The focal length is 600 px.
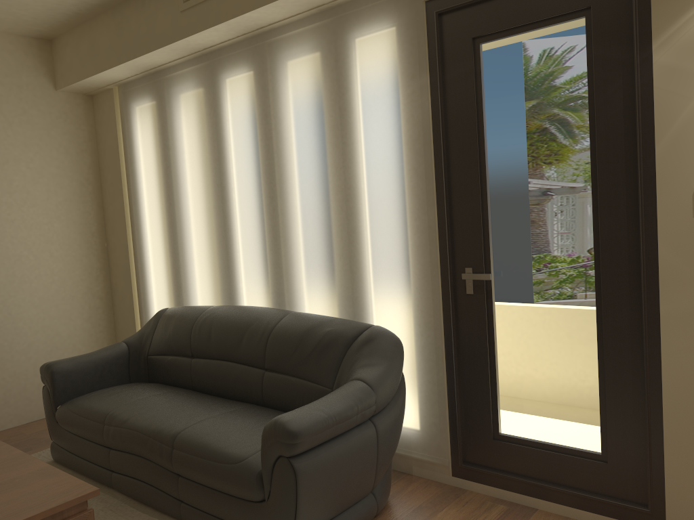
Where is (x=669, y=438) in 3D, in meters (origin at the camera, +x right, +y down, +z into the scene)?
(1.31, 0.72, 2.44)

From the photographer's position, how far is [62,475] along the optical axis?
7.92 feet

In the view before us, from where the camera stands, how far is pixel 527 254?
2.81m

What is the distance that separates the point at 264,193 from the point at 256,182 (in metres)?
0.10

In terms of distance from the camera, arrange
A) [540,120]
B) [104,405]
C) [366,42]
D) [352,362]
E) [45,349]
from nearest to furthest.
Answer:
1. [540,120]
2. [352,362]
3. [366,42]
4. [104,405]
5. [45,349]

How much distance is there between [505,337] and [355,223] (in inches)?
40.4

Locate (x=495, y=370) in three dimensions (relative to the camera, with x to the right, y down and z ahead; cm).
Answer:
(73, 55, 296)

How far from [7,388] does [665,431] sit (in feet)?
14.5

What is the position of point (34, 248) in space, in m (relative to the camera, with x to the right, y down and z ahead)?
(-2.45, -0.09, 4.72)

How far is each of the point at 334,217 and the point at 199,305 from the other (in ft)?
4.84

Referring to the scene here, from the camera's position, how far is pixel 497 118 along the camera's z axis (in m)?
2.84

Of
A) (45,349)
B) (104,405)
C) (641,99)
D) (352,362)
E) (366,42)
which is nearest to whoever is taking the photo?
(641,99)

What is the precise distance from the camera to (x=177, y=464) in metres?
2.85

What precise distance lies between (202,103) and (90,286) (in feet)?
6.53

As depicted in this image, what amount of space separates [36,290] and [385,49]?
338 centimetres

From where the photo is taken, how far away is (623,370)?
2551mm

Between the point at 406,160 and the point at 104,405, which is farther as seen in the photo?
the point at 104,405

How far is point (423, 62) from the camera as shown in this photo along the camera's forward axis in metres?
2.97

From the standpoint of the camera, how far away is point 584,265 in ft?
8.67

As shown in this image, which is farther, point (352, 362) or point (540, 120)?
point (352, 362)

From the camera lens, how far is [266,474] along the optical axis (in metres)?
2.47

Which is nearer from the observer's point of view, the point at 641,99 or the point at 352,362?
the point at 641,99

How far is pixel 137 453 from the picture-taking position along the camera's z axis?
312 cm
